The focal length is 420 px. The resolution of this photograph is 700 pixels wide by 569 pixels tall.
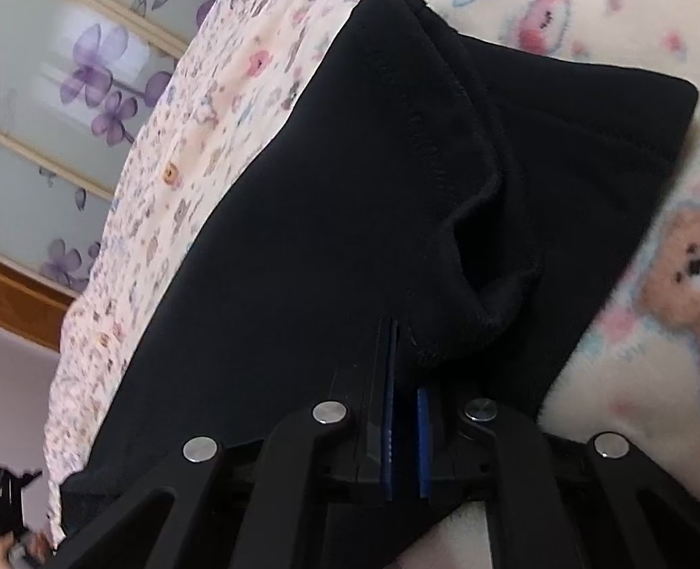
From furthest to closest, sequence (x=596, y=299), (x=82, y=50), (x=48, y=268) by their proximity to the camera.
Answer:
1. (x=48, y=268)
2. (x=82, y=50)
3. (x=596, y=299)

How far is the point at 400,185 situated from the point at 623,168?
0.227 ft

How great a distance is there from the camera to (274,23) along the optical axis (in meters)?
0.318

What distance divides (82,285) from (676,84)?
2764 millimetres

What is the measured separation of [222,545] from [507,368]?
72mm

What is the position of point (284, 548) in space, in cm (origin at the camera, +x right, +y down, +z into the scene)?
(-1.1, 3.9, 5.2)

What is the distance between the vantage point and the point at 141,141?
1054 mm

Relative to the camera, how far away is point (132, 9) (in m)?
1.493

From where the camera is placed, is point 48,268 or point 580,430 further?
point 48,268

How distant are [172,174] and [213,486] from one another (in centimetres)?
38.5

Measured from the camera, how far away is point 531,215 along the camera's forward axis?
9.4 cm

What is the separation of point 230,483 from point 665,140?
10.8 cm

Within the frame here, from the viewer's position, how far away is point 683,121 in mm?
57

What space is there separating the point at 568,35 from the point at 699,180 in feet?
0.190

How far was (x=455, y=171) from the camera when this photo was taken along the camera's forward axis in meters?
0.111

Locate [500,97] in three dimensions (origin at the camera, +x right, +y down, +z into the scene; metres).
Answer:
(0.041, -0.051, 0.102)

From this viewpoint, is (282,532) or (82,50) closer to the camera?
(282,532)

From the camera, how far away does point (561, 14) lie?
0.288ft

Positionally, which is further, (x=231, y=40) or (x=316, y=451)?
(x=231, y=40)

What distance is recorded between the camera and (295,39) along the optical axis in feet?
0.881

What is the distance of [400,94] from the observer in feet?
0.410

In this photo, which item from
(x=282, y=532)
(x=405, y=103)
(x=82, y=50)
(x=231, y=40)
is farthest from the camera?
(x=82, y=50)

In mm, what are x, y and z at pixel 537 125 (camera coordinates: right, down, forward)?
(47, -39, 93)
